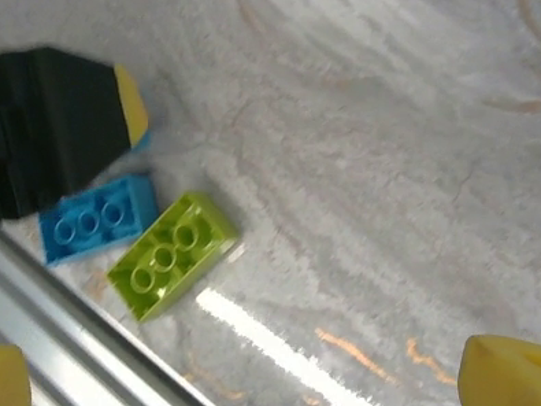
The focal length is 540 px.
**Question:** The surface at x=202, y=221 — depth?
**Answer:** 0.262 m.

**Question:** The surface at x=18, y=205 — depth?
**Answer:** 0.193 m.

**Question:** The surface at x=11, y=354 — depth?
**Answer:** 0.088 m.

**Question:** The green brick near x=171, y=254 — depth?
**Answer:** 0.270 m.

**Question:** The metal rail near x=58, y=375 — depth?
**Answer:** 0.309 m.

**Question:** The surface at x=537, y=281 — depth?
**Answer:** 0.230 m.

